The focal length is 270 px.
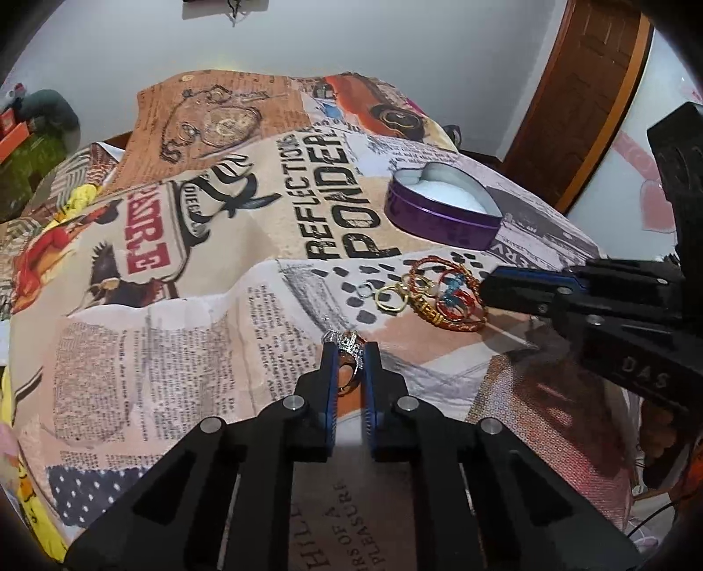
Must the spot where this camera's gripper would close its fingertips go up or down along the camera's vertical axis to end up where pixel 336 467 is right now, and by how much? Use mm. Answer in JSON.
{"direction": "down", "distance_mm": 37}

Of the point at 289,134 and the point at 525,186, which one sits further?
the point at 525,186

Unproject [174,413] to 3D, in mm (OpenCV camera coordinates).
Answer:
(-92, 68, 105)

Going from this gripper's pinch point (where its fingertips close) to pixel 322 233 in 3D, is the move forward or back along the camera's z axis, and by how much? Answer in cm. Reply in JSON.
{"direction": "forward", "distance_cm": 5.5}

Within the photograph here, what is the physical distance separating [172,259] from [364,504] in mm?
202

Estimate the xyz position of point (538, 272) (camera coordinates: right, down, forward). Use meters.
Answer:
(0.096, -0.005, 0.116)

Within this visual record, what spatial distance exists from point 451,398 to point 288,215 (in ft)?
0.52

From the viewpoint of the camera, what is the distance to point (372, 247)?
0.633 feet

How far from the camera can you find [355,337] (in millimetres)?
136

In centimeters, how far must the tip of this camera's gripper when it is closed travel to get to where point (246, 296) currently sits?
6.5

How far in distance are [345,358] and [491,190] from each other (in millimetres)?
277

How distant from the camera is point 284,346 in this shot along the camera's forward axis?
4.93 inches

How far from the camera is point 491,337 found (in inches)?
5.57

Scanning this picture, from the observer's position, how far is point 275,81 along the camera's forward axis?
0.58 meters

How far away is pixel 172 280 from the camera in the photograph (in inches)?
6.34

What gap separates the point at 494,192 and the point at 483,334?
0.721 feet

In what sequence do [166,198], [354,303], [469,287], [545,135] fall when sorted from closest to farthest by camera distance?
[354,303] < [469,287] < [166,198] < [545,135]

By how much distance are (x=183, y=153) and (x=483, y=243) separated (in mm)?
484

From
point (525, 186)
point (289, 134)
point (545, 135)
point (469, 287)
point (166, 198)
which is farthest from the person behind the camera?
point (525, 186)

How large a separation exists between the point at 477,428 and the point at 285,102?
1.952 feet

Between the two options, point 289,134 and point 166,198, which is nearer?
point 166,198

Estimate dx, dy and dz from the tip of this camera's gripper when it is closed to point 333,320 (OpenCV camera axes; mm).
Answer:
(-10, -15, 11)

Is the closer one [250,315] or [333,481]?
[333,481]

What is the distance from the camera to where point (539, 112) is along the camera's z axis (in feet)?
4.26

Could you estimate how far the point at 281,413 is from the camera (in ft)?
0.23

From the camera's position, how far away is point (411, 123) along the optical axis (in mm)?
597

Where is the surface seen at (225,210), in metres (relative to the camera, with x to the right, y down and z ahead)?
(-0.101, -0.058, 0.193)
